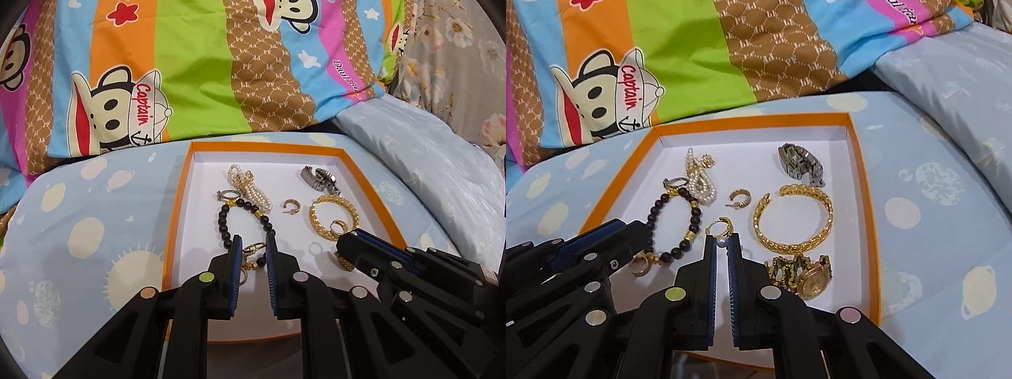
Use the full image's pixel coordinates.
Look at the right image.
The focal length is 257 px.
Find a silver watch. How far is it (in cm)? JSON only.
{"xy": [800, 159], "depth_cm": 20.6}
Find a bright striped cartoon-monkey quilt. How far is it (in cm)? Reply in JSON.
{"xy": [679, 6], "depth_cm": 34.1}
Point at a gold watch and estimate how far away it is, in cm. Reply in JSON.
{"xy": [808, 273], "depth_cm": 13.0}
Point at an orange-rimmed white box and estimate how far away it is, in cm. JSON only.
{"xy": [866, 192], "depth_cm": 14.6}
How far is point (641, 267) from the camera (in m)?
0.177
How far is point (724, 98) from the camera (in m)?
0.370
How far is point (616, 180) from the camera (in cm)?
22.4
